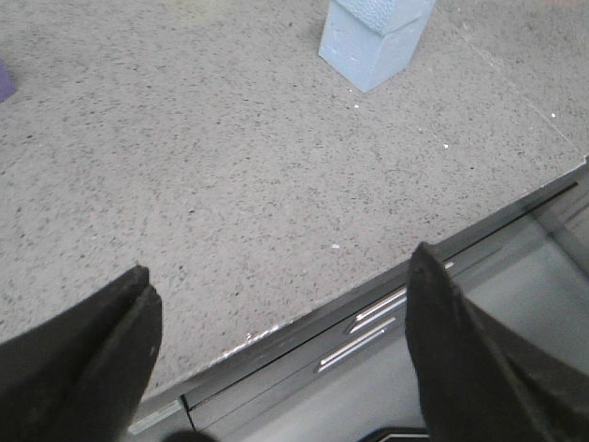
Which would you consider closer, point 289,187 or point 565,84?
point 289,187

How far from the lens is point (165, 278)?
0.954ft

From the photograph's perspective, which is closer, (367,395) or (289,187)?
(289,187)

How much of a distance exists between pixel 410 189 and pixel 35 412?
1.022 ft

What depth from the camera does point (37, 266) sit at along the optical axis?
0.28 meters

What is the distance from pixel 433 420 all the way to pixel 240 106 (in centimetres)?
30.6

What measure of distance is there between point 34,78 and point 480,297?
1177 millimetres

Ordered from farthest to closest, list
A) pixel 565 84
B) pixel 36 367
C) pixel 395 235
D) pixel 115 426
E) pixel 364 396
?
pixel 364 396 > pixel 565 84 > pixel 395 235 > pixel 115 426 > pixel 36 367

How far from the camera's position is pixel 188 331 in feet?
0.91

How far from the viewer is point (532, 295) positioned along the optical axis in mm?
1270

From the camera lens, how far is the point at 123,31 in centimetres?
38.9

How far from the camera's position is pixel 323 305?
29.9 centimetres

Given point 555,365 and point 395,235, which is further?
point 395,235

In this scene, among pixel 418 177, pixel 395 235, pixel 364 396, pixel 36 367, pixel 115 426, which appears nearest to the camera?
pixel 36 367

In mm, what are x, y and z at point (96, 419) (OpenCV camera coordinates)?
(-35, 35, 84)

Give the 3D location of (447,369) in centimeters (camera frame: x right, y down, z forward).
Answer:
(3.1, 3.0, 9.5)

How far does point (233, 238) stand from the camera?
12.19 inches

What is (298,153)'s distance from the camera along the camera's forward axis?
350 millimetres

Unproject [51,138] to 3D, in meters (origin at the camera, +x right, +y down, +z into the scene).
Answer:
(-0.174, -0.059, 0.328)

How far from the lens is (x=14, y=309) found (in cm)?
27.1

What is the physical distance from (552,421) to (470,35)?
1.485 ft

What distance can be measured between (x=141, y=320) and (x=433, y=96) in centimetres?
36.0

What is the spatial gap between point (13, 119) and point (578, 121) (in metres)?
0.46
